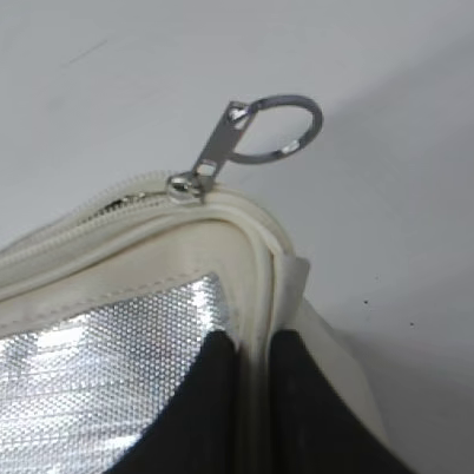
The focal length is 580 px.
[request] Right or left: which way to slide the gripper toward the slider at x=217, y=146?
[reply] Left
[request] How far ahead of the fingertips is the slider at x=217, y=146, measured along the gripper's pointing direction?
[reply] 187 mm
